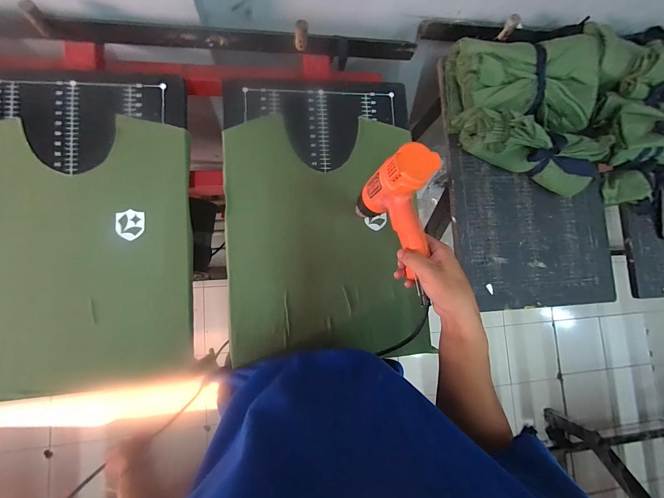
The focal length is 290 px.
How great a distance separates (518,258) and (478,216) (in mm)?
130

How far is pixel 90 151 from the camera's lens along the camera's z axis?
628 mm

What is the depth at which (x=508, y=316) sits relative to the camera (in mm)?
1480

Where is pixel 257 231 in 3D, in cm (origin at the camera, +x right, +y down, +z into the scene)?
(-14.9, -3.4, 57.8)

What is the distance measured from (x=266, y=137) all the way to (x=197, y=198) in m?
0.502

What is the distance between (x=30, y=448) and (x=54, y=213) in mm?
1211

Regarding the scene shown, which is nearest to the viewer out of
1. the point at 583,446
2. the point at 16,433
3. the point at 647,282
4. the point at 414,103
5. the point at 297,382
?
the point at 297,382

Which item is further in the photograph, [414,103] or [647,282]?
[414,103]

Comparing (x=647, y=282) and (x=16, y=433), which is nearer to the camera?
(x=647, y=282)

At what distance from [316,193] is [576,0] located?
73.2cm

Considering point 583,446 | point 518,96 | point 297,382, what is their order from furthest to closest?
point 583,446, point 518,96, point 297,382

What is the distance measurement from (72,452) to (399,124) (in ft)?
5.522

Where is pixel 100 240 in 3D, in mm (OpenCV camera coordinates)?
(-422, -16, 530)

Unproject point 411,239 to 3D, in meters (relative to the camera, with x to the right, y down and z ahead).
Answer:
(0.113, -0.014, 0.416)

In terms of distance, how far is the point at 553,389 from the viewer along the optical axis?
1.452m

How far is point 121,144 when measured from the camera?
21.78 inches

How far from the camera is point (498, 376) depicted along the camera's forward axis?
148.4cm

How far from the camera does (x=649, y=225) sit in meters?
0.707

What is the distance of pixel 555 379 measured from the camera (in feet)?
4.781

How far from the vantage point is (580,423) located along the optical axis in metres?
1.285

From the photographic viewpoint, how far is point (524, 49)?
608 mm

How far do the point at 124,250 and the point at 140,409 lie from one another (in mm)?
1081

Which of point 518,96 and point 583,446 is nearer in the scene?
point 518,96
